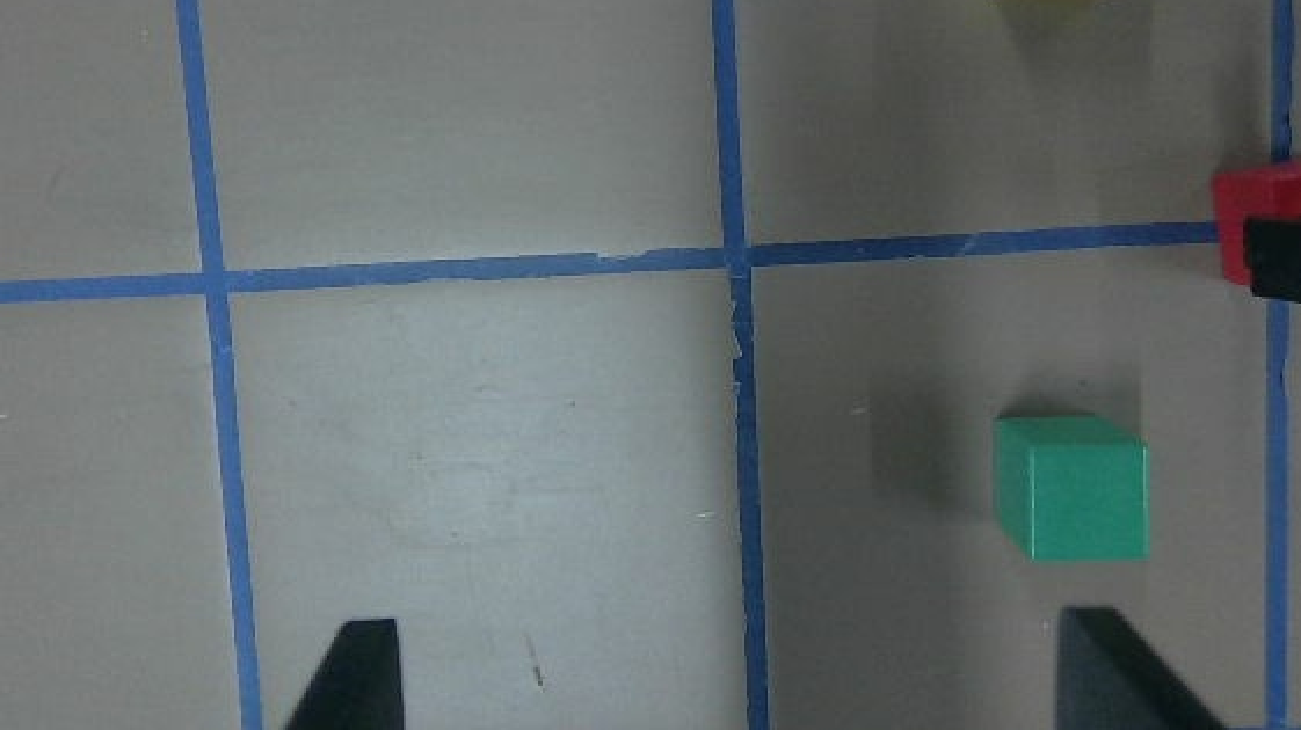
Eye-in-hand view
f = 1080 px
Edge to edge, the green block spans 6 cm.
